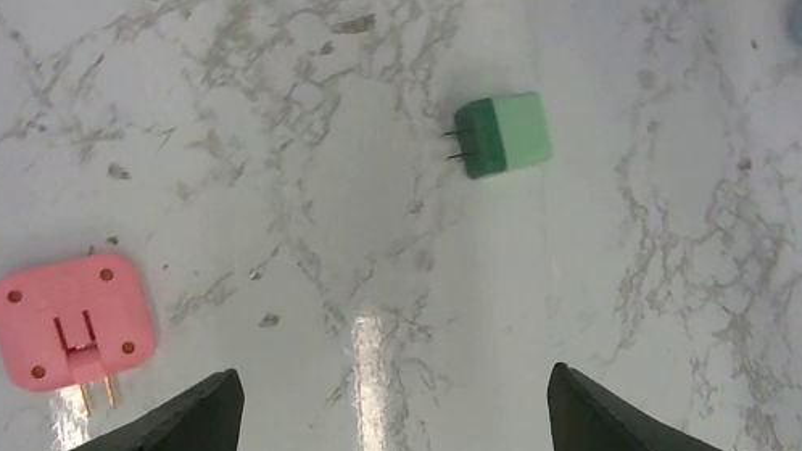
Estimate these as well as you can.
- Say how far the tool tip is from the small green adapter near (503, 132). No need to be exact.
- approximately 23cm
